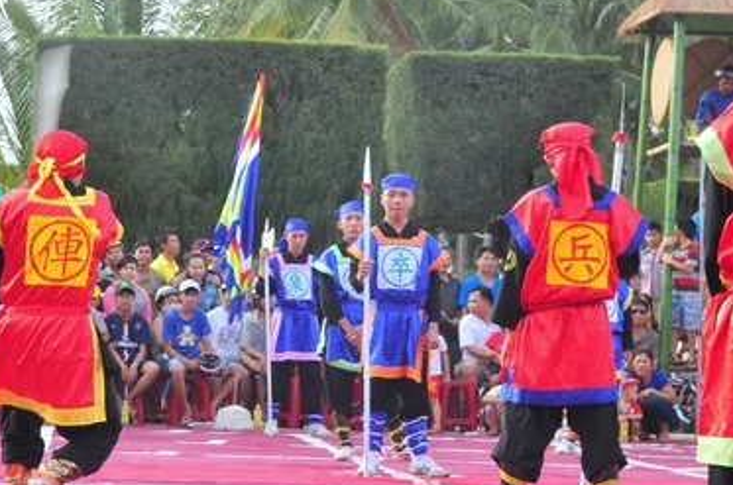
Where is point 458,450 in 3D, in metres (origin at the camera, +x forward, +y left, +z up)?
(15.26, -0.74, -1.66)

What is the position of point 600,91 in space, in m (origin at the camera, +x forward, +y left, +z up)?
(30.75, -3.73, 2.42)

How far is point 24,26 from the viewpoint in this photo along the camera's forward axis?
37.4 metres

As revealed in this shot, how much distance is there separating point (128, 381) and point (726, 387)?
13537 mm

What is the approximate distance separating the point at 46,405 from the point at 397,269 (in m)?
3.63

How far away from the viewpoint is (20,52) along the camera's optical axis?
37.6m

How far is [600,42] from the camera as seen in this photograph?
5133cm

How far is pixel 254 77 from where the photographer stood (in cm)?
2946

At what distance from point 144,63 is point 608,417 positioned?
20893 millimetres

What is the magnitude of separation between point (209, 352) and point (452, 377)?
8.00ft

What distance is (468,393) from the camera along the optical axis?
1862 cm

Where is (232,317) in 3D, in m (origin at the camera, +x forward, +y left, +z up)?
(18.50, 1.30, -0.72)

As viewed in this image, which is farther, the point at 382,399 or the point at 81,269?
the point at 382,399

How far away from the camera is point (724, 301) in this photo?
505cm

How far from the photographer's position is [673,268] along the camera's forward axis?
19268mm

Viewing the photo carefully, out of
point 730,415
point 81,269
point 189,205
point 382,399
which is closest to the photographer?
point 730,415

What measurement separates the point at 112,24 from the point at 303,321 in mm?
20888

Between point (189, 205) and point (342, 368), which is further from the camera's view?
point (189, 205)

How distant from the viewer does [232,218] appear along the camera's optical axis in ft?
57.2

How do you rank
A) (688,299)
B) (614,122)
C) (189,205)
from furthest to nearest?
(614,122) > (189,205) > (688,299)

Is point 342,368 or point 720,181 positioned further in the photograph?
point 342,368

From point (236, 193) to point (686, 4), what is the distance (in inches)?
192

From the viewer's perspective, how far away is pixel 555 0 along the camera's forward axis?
49.8m
